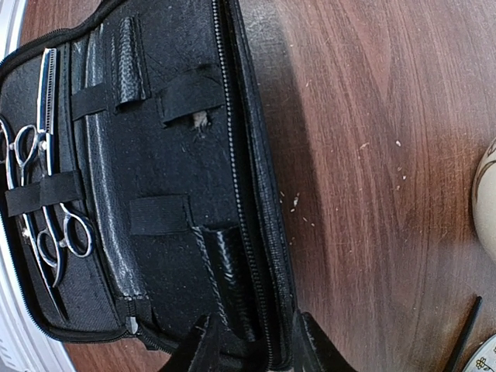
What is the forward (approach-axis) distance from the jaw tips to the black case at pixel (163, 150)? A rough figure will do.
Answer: 2 in
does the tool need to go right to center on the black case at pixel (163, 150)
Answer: Nope
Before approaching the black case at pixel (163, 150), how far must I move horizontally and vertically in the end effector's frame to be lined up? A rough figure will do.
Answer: 2 in to the left and 2 in up
